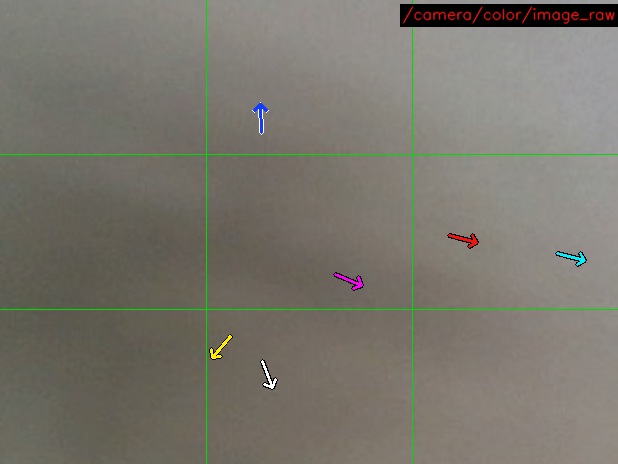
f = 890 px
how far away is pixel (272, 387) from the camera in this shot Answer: About 0.395 m.
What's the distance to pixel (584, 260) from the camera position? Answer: About 0.355 m.
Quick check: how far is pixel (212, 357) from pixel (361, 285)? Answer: About 0.073 m.
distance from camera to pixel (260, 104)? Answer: About 0.365 m.
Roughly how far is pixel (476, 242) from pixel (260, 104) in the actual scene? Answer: About 0.104 m.
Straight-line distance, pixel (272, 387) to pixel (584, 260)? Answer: About 0.144 m.
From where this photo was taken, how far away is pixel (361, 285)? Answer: About 0.376 m.
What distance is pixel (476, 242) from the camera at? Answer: About 0.362 m.
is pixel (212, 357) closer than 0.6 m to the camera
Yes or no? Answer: Yes.
